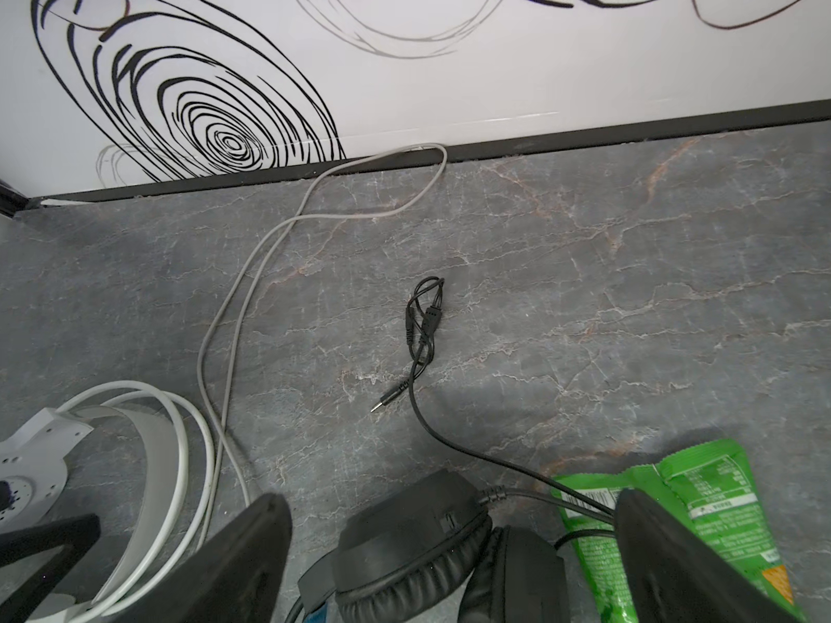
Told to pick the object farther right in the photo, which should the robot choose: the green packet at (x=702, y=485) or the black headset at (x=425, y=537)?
The green packet
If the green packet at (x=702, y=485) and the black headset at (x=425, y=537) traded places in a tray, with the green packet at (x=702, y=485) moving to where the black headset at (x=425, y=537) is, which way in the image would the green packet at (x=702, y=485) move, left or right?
Left
